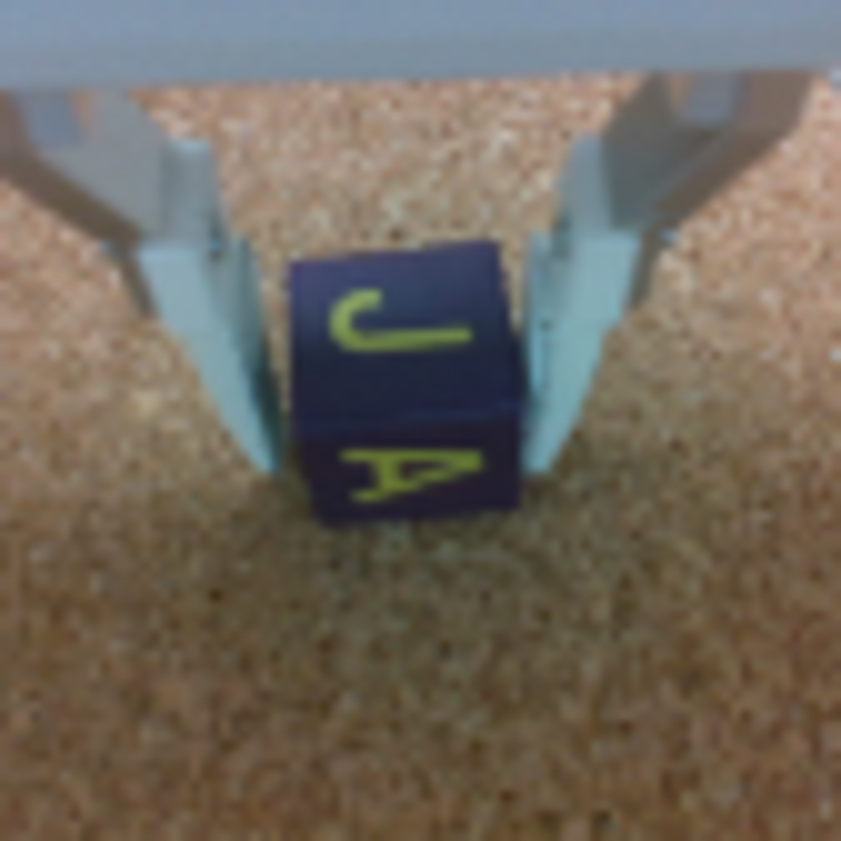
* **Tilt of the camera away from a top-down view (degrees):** 32
